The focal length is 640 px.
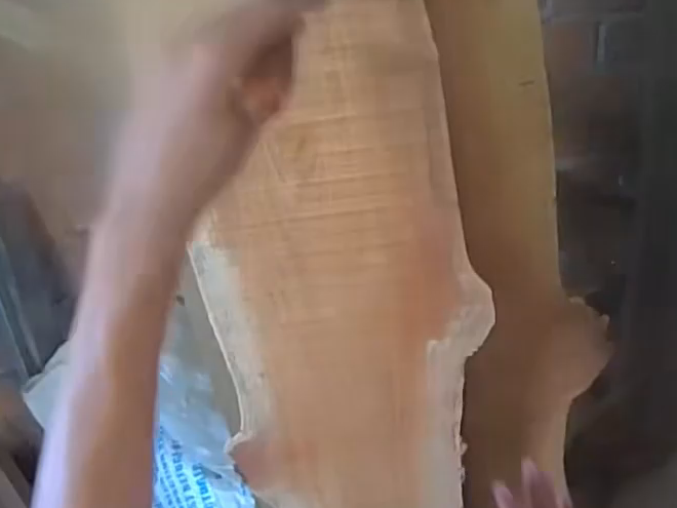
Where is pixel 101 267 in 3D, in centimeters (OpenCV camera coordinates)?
(-12.0, 0.3, 30.4)

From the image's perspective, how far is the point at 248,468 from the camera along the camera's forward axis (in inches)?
21.87

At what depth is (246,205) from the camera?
0.466 metres

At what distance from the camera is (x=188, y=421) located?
853 mm

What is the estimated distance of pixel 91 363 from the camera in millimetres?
290

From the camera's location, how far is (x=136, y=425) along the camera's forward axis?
29.8 centimetres

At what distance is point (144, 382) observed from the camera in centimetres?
30.6

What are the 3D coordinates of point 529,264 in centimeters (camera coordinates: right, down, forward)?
(16.6, 0.7, 53.7)

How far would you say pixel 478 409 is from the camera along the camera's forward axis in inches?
21.67

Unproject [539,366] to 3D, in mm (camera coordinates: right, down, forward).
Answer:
(188, 103, 564)

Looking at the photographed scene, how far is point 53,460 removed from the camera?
28.0 centimetres

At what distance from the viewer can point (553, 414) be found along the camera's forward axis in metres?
0.592
